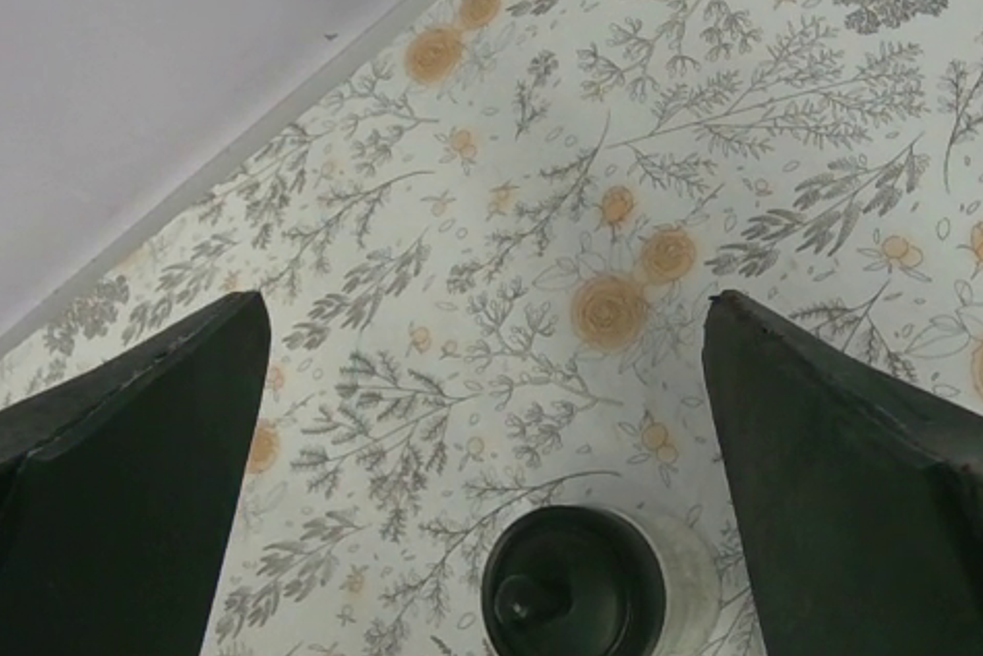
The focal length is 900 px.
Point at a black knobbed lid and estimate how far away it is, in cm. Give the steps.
Pixel: (572, 594)
Edges: (483, 598), (665, 598)
Size in pixels = 665 - 483 = 182 px
Physical size ≈ 6.3 cm
Distance = focal length * physical size / size in pixels = 900 * 6.3 / 182 = 31.2 cm
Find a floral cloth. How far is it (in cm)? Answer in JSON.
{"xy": [737, 94], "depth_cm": 45.7}
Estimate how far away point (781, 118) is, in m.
0.443
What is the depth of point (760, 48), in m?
0.460
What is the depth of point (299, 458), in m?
0.502
